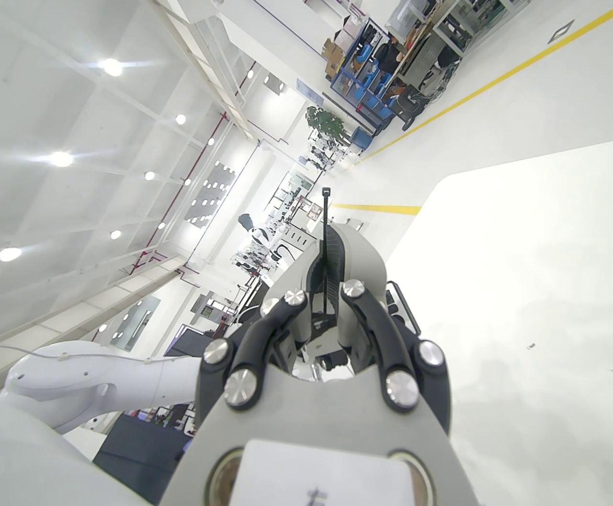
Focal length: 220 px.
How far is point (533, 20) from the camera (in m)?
2.025
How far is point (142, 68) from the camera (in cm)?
422.6
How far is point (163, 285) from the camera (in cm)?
624.9
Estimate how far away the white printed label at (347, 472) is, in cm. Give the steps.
Physical span ~ 3.6 cm
Edge pixels: (238, 472), (410, 472)
Span in the image = 410 - 238 = 172 px
Depth = focal length * physical span / span in the image = 220 * 3.6 / 172 = 4.6 cm
